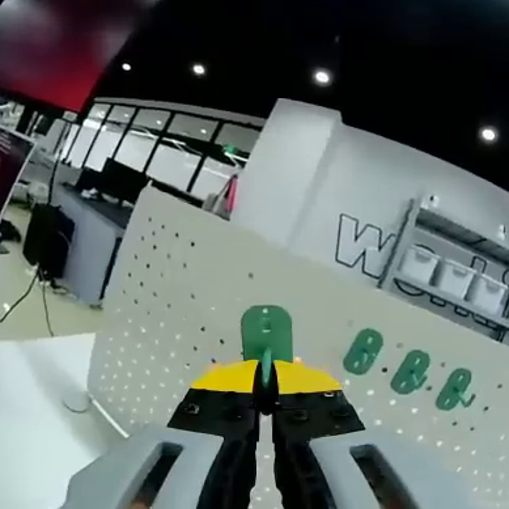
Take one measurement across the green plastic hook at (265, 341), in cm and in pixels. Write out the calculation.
Physical size ≈ 2.4 cm
Opposite edges: (242, 341), (292, 341)
Size in the image = 292 − 242 = 50 px
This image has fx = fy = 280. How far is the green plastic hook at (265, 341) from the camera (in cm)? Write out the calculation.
Distance from the camera = focal length × physical size ÷ size in the image = 280 × 2.4 ÷ 50 = 13.4 cm
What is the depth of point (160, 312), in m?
0.301
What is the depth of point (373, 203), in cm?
255.1
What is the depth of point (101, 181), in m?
2.330
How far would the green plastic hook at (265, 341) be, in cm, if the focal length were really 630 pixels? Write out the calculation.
Distance from the camera = focal length × physical size ÷ size in the image = 630 × 2.4 ÷ 50 = 30.2 cm
